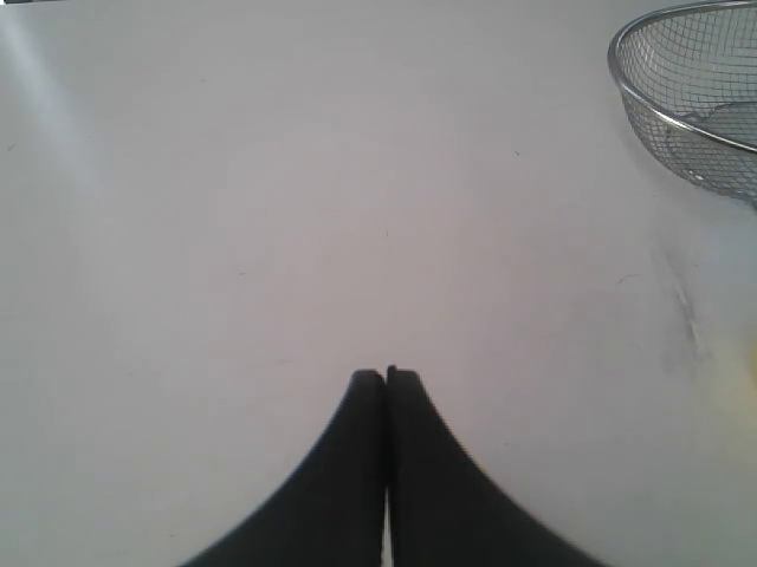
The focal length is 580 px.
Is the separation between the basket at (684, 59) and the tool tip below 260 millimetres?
no
